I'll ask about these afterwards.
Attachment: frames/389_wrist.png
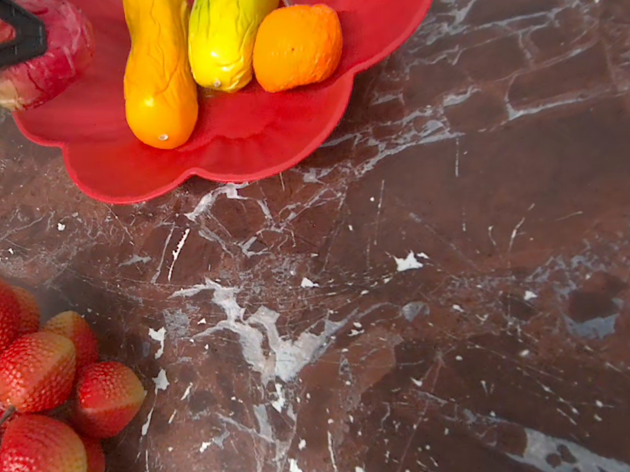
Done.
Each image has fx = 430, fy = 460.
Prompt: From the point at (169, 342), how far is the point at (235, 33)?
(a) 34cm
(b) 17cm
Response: b

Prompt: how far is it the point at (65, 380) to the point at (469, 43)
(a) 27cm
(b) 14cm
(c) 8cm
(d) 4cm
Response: a

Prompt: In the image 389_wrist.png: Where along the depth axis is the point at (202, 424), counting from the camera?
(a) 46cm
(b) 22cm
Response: b

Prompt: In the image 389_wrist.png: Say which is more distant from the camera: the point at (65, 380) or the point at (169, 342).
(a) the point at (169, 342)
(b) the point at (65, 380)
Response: a

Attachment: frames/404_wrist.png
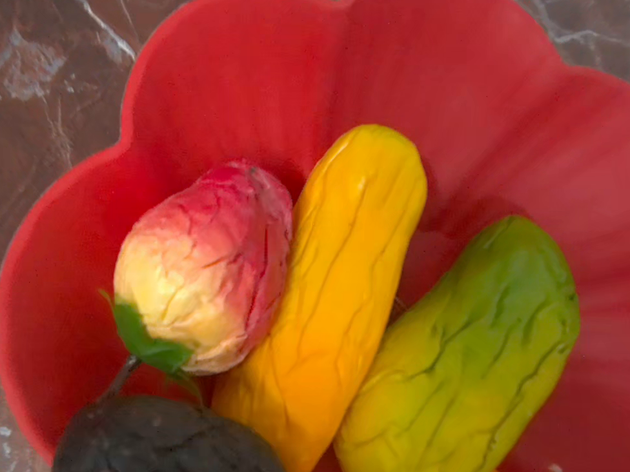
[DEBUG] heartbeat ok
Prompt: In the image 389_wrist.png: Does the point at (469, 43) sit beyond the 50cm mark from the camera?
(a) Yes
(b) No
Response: b

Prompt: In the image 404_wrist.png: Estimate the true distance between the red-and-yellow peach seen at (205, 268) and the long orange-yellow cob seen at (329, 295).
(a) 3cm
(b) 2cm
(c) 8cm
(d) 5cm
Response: d

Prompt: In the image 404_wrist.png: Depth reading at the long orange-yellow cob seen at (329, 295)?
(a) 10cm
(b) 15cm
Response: b

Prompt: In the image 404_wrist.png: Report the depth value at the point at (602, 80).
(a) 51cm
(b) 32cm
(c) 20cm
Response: c

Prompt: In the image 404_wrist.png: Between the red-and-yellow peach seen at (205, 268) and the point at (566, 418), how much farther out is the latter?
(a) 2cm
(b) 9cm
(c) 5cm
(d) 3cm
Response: b

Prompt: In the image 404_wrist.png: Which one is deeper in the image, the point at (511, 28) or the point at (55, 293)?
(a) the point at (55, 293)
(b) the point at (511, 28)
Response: b

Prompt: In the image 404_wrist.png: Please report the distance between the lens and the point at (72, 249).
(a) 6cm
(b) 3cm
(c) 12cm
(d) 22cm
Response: c

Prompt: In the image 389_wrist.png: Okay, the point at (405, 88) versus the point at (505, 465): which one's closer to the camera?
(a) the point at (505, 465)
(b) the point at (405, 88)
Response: a

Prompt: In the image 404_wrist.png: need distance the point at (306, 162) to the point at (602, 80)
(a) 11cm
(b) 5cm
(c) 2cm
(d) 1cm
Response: a

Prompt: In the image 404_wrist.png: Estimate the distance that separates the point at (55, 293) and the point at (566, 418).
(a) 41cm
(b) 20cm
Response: b

